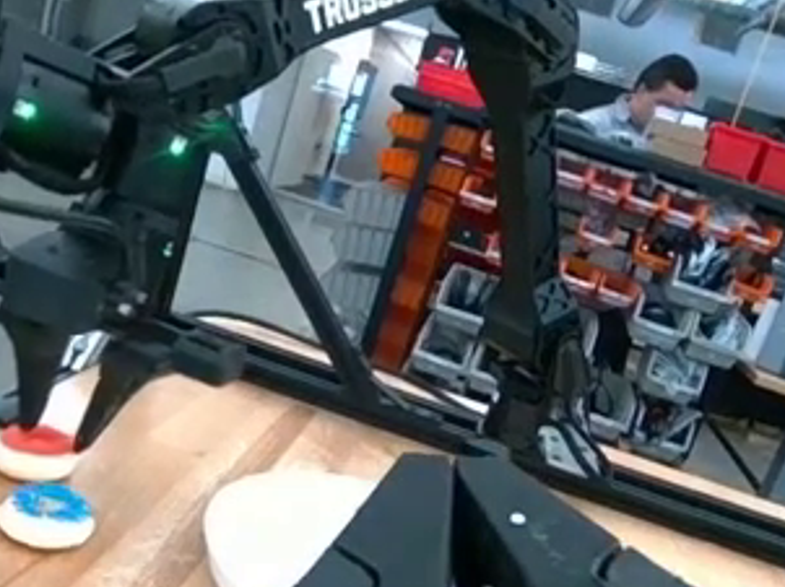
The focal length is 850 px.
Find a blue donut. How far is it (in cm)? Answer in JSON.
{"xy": [45, 502], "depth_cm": 44.9}
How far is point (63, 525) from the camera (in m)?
0.440
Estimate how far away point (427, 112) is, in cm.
256.2
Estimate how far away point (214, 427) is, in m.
0.649
